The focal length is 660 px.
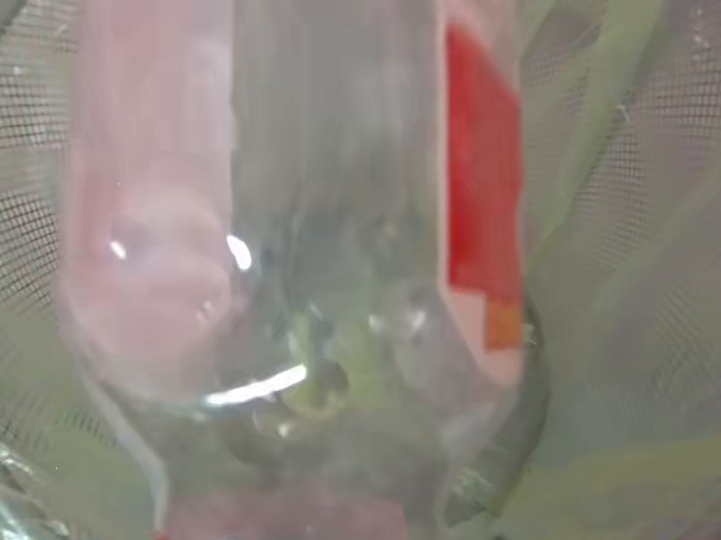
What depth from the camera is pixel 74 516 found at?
0.530 feet

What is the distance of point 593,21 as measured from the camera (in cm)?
25.8

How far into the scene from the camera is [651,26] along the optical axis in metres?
0.24

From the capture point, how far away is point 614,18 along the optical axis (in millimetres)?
250

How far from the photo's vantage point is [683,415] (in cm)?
21.4

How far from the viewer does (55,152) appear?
239 millimetres

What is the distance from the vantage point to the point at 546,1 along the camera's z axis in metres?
0.27
